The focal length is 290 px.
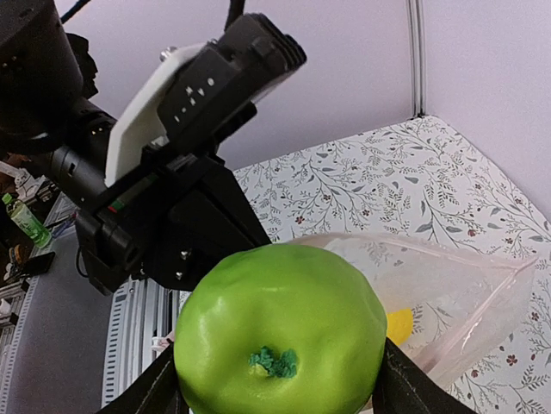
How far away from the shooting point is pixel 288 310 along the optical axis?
7.2 cm

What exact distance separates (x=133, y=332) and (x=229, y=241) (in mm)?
454

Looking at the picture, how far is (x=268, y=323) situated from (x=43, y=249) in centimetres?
99.0

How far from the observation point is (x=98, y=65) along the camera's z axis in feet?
1.76

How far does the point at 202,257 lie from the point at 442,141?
67.3 cm

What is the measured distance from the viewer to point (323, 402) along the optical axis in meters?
0.06

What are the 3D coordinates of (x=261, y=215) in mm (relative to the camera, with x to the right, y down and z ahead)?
(-31, 21, 596)

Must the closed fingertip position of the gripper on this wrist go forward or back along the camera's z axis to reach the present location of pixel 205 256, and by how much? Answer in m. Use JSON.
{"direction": "forward", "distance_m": 0.050}

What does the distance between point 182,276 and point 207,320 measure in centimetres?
8.1

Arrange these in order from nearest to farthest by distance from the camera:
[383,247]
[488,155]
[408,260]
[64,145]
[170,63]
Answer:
[170,63]
[64,145]
[408,260]
[383,247]
[488,155]

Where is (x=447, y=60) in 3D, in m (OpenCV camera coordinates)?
(0.412, -0.347, 0.567)

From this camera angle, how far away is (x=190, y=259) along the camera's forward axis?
137mm

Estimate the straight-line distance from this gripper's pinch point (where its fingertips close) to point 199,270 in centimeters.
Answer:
7.1

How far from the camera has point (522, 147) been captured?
0.43 meters

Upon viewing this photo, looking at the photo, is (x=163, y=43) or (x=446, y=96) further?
(x=446, y=96)

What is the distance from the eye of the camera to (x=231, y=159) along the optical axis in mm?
781

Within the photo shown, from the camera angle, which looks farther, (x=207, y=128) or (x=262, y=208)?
(x=262, y=208)

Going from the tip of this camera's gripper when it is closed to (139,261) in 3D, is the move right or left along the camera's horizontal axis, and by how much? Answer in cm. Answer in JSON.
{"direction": "left", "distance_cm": 6.0}

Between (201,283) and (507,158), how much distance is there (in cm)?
65.9

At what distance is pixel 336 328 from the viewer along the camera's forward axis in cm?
7.0

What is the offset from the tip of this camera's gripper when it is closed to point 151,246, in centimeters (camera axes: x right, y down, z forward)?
(-6.0, -3.3, 3.5)

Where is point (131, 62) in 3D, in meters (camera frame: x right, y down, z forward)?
(-0.329, -0.322, 0.555)

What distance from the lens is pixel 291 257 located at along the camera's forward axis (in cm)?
8.5

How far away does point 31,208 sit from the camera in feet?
3.33

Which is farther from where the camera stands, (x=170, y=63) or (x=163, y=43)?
(x=163, y=43)

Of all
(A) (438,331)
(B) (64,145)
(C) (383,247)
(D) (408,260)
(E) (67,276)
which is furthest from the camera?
(E) (67,276)

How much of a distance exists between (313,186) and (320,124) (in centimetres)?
23.0
